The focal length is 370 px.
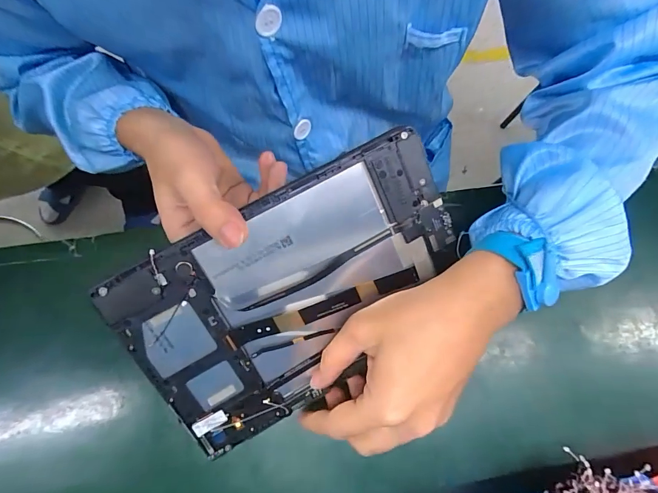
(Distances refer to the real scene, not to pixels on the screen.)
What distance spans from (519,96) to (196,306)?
122.3 cm

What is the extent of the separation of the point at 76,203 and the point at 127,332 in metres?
1.04

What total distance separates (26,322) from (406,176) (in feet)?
1.13

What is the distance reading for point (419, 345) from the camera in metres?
0.22

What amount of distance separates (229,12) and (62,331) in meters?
0.29

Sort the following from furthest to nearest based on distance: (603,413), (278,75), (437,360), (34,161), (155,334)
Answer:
(34,161) > (603,413) > (278,75) > (155,334) > (437,360)

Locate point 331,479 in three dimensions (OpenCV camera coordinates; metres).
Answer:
(0.002, 0.183, 0.290)

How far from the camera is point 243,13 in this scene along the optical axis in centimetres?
24.3

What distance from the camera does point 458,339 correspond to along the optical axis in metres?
0.22

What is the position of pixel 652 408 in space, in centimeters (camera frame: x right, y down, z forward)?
(27.3, 13.7, 31.2)

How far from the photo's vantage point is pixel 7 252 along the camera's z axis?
32.7 centimetres

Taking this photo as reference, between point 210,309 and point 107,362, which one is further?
point 107,362

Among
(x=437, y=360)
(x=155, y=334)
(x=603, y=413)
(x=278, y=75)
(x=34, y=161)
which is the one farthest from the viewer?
(x=34, y=161)

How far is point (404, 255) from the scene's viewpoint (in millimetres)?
282

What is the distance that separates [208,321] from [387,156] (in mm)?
167

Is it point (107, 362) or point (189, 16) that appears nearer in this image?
point (189, 16)

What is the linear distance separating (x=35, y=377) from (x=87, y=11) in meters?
0.29

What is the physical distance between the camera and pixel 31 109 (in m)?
0.34

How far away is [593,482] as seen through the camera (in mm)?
248

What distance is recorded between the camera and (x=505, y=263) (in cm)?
22.2

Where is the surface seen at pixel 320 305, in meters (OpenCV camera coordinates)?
(-0.006, 0.043, 0.270)

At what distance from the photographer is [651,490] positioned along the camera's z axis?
0.803 feet

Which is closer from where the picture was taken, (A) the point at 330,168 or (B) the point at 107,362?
(A) the point at 330,168
